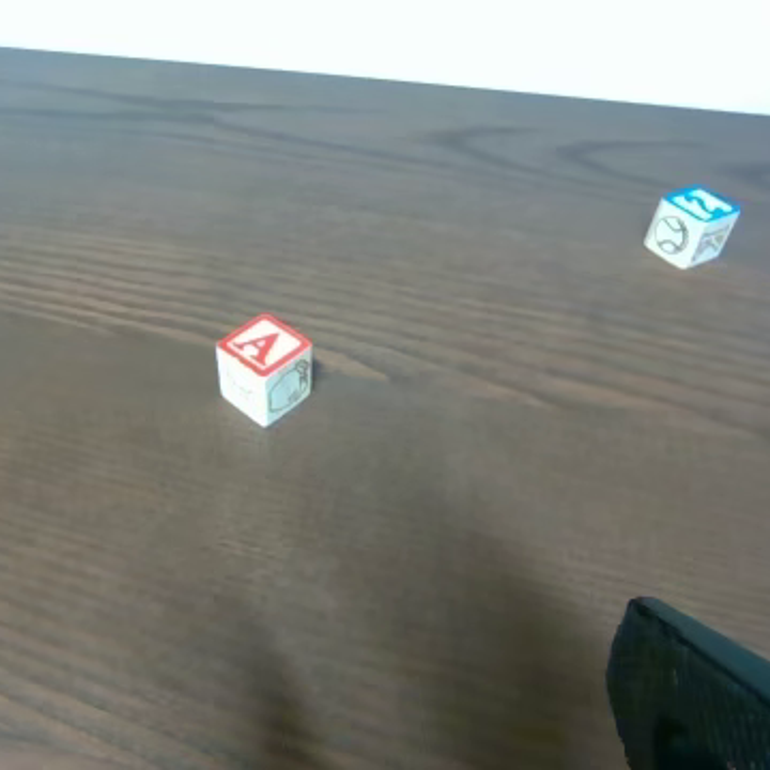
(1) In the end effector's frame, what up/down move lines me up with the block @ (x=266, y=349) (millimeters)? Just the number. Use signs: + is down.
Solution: 41
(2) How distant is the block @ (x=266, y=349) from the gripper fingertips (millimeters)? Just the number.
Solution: 199
